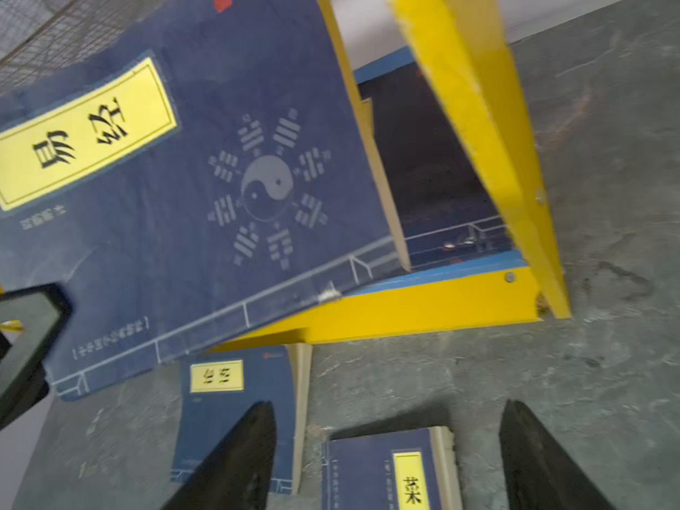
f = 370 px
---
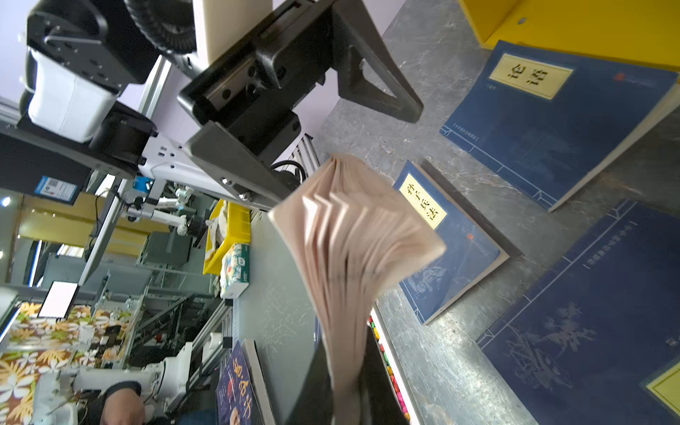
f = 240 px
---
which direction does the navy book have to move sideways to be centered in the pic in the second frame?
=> left
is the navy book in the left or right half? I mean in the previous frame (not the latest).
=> left
